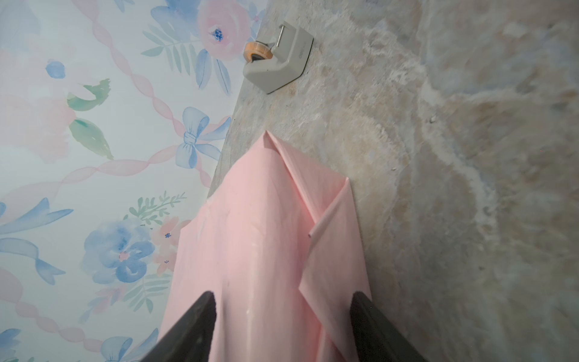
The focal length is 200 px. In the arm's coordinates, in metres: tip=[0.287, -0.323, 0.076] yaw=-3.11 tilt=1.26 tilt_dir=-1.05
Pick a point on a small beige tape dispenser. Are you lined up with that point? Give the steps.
Small beige tape dispenser: pixel (276, 64)
Going straight down, the gripper lands at: (283, 303)
Gap right in the picture ≈ -0.046 m
Gap up in the picture ≈ 0.266 m
Picture right, in the arm's axes = (cos(yaw), sin(yaw)) = (cos(-3.11), sin(-3.11)) = (-1.000, -0.032)
Picture up, in the arm's axes = (-sin(yaw), cos(yaw)) = (0.032, -1.000)
Move = gap right * picture right + gap up * picture up = -0.046 * (-1.000, -0.032) + 0.266 * (0.032, -1.000) = (0.055, -0.265) m
Goal = tip + move = (0.287, -0.323) + (0.055, -0.265) = (0.342, -0.588) m
Distance to move = sqrt(0.055^2 + (-0.265)^2) = 0.271 m
Lined up (within 0.02 m)? 0.271 >= 0.02, so no
